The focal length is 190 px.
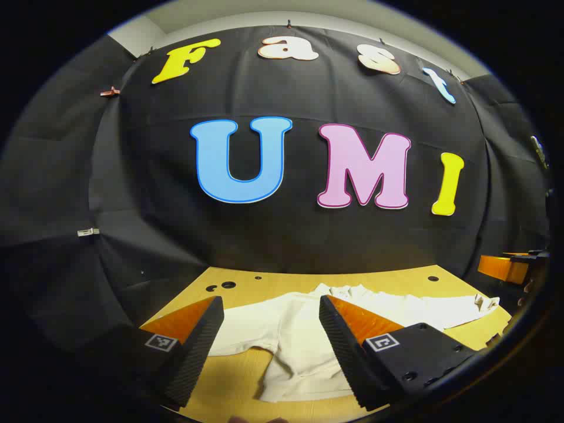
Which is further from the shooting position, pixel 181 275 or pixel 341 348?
pixel 181 275

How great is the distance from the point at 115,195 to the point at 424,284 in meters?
1.265

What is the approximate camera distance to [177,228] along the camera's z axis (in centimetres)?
65.5

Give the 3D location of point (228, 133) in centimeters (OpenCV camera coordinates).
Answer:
(-17.2, -29.5, 55.2)

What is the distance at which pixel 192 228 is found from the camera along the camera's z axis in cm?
65.9

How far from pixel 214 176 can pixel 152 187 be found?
285 millimetres

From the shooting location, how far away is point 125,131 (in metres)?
0.522

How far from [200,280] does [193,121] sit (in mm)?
679

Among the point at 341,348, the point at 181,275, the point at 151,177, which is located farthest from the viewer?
the point at 181,275

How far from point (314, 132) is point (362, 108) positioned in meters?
0.218

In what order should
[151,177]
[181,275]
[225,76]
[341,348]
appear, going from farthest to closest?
[181,275], [151,177], [225,76], [341,348]

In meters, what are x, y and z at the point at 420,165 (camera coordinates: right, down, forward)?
(0.534, -0.201, 0.556)

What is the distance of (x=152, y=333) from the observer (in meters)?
0.064

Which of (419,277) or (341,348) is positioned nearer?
(341,348)

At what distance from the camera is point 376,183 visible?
1.897 feet

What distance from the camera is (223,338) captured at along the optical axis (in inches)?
13.15

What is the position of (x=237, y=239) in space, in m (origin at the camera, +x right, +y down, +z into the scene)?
(-0.163, 0.117, 0.673)

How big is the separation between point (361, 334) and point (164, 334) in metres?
0.113

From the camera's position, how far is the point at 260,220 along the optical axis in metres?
0.642

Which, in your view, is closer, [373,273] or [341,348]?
[341,348]

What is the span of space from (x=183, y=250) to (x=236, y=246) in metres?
0.239

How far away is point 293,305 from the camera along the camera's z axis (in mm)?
499

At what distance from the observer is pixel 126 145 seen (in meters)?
0.541
